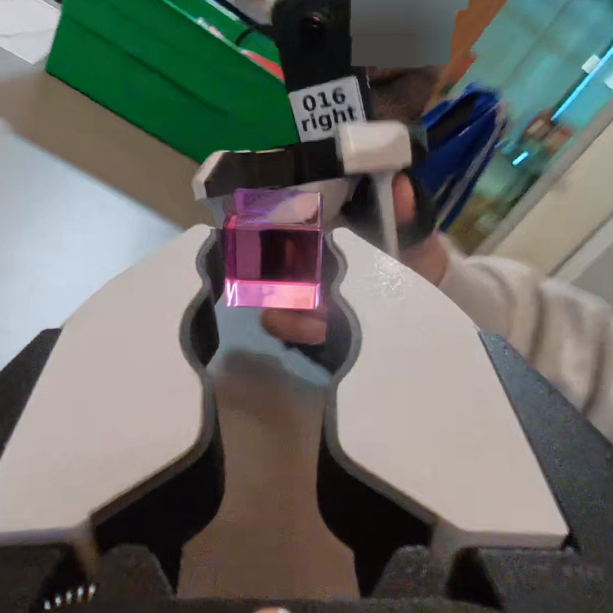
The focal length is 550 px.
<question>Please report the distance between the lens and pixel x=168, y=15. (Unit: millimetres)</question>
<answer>405</answer>
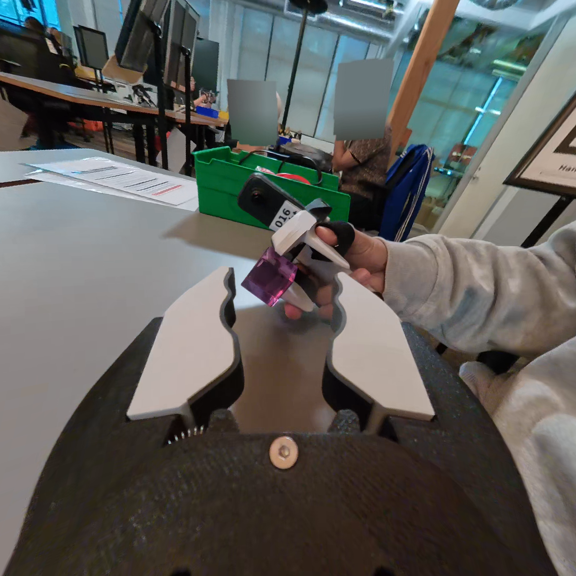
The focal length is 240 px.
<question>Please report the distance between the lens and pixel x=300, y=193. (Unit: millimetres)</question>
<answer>426</answer>
